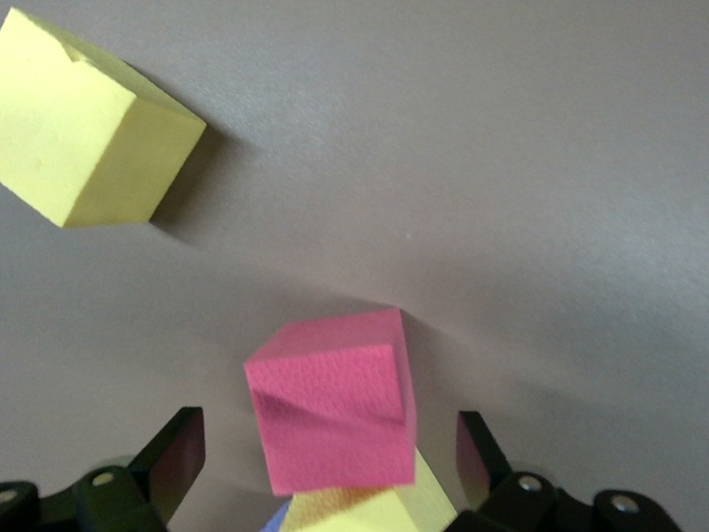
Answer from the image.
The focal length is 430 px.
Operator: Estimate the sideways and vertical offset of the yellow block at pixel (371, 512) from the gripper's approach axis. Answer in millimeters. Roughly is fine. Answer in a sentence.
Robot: It's 16 mm right and 39 mm down.
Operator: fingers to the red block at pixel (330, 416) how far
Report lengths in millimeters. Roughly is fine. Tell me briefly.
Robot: 7 mm from the fingertips.
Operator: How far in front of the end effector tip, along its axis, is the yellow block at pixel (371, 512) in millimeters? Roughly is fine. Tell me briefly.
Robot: 10 mm ahead.
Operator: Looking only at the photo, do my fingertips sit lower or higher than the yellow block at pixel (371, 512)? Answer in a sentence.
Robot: The fingertips are higher in the photo.
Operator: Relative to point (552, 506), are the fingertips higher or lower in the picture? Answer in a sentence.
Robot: In the picture, the fingertips appear higher than point (552, 506).
